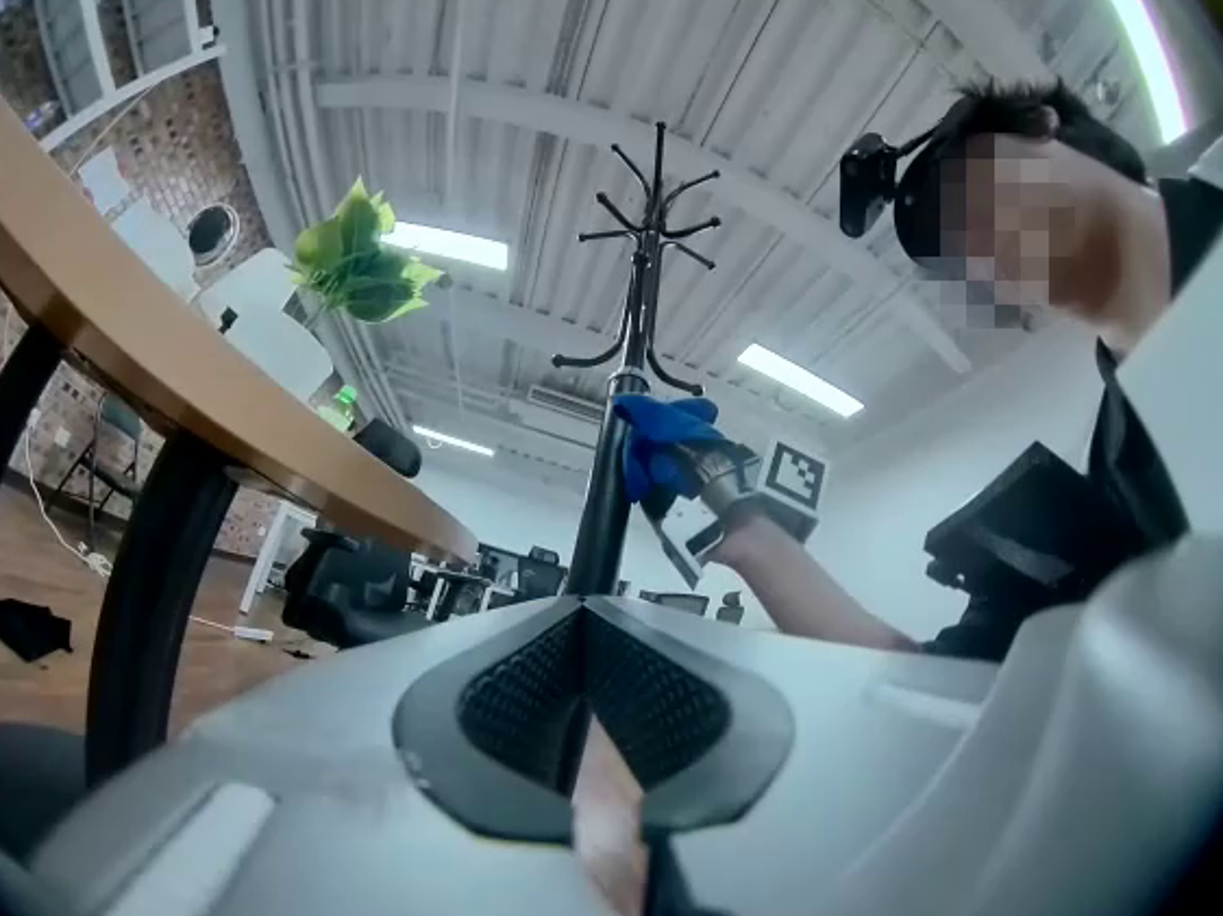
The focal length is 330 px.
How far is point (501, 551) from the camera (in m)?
4.875
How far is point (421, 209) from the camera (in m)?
2.157
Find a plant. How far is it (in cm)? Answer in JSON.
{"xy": [360, 277], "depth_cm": 29.3}
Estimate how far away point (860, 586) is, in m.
2.308
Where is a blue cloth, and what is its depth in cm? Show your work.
Pixel: (660, 423)
Opposite edges: (626, 448), (723, 436)
Size in pixels = sqrt((723 - 626)^2 + (448 - 436)^2) = 98 px
Real size: about 9.3 cm
Distance = focal length * real size / size in pixels = 330 * 9.3 / 98 = 31.3 cm
